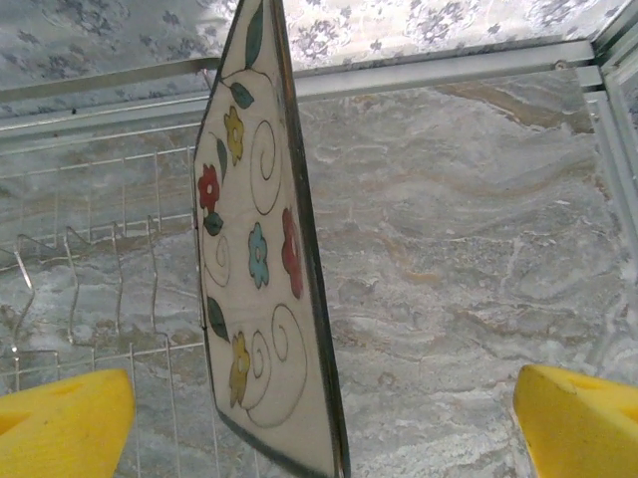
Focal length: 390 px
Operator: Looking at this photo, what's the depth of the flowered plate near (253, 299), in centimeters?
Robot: 21.8 cm.
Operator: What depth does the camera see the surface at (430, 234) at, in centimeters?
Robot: 35.0 cm.
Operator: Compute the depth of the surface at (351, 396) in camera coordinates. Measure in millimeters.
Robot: 323 mm.
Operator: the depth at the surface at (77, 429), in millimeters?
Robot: 74 mm.
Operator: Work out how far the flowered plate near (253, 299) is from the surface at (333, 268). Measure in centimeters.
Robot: 13.6 cm.
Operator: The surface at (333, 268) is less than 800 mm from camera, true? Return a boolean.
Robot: True
